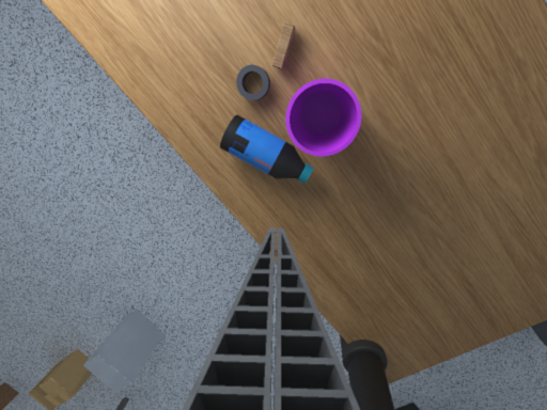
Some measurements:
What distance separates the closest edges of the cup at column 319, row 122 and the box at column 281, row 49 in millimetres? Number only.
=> 47
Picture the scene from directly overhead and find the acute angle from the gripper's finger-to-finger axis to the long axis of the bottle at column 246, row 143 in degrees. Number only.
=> 27
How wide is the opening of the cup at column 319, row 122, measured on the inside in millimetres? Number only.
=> 78
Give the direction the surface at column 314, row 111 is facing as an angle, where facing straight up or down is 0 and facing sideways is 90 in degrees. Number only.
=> 0
